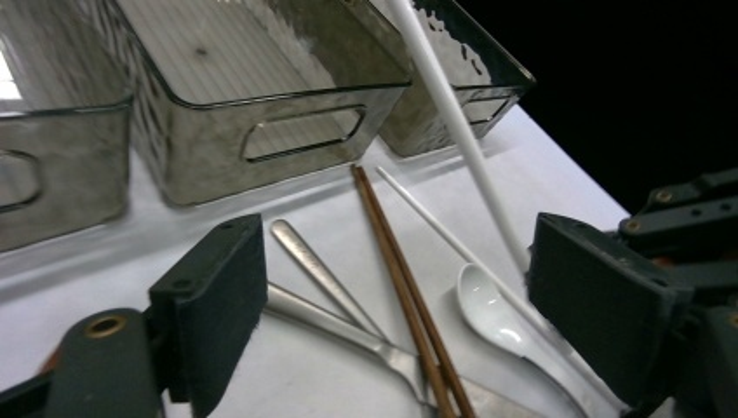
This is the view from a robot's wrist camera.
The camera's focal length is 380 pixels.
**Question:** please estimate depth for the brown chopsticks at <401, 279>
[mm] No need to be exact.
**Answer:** 234 millimetres

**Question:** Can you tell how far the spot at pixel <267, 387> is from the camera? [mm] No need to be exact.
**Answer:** 175 millimetres

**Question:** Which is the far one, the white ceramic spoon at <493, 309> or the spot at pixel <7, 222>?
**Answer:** The white ceramic spoon at <493, 309>

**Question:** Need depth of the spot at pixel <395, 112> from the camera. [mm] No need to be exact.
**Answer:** 301 millimetres

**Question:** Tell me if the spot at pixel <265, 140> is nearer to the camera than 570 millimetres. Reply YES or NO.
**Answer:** YES

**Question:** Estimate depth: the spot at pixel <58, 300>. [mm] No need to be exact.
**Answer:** 159 millimetres

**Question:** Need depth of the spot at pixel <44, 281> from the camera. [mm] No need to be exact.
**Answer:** 161 millimetres

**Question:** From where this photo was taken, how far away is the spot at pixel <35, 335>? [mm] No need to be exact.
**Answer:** 150 millimetres

